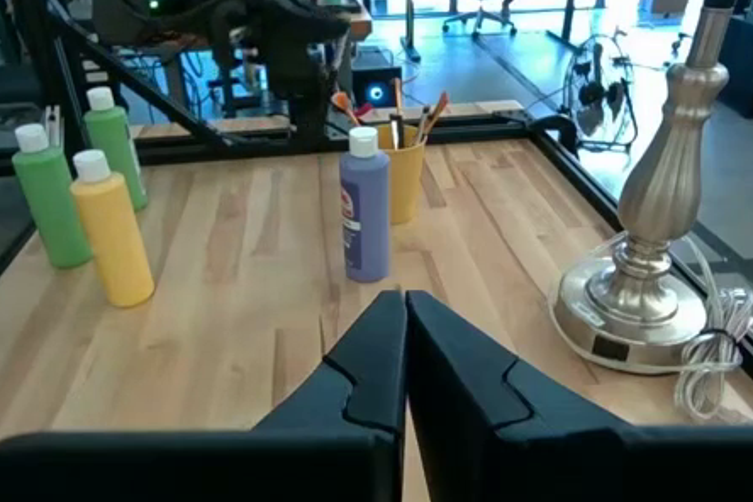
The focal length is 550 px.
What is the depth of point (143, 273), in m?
0.57
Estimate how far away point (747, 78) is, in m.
3.04
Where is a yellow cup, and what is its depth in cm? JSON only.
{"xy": [407, 158], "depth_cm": 64.1}
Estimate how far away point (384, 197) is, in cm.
55.1
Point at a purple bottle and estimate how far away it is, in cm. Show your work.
Pixel: (367, 163)
Opposite edges: (343, 204), (389, 204)
Span in pixels = 389 − 343 = 46 px
Actual span ≈ 4.6 cm
Depth = focal length × actual span / span in pixels = 550 × 4.6 / 46 = 55.0 cm
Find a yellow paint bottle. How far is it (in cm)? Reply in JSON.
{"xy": [99, 189], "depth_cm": 50.2}
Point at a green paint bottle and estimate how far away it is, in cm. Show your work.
Pixel: (43, 170)
Opposite edges: (26, 126), (76, 265)
Span in pixels = √((76 − 26)² + (265 − 126)²) = 148 px
Actual span ≈ 16.4 cm
Depth = focal length × actual span / span in pixels = 550 × 16.4 / 148 = 60.9 cm
